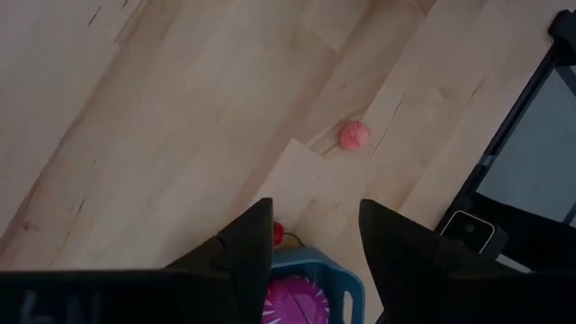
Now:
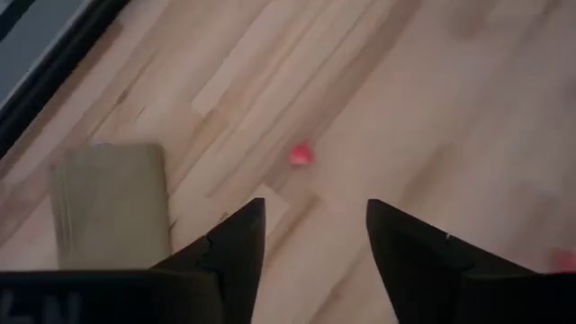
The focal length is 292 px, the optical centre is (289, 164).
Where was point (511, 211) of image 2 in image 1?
[286, 71]
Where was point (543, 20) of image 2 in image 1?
out of view
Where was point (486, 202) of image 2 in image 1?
[251, 61]
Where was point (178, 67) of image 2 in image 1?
out of view
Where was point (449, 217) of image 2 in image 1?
[196, 85]
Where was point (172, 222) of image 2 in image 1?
out of view
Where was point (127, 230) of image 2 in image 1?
out of view
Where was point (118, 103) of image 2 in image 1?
out of view
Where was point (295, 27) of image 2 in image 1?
out of view
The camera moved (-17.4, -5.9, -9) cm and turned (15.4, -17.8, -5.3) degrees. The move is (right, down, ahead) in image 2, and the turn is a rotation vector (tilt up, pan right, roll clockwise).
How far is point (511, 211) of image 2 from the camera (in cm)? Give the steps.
Match in image 1: (286, 71)
Lens distortion: small
Without the rotation = (286, 71) rotated by (-15.4, 17.8, 5.3) degrees = (383, 155)
Shift in x = 383 - 511 = -128 px
Pixels from centre = 383 - 289 = 94 px
Depth = (focal length * move right - pixels from centre * move ahead) / shift = (292 * (-17.4) - 94 * (-9)) / (-128) = (-5080.8 - (-846)) / (-128) = -4234.8 / (-128) = 33.1 cm
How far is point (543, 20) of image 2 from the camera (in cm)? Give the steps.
Match in image 1: out of view, so can't triangulate
Depth by eye ~ 33.6 cm
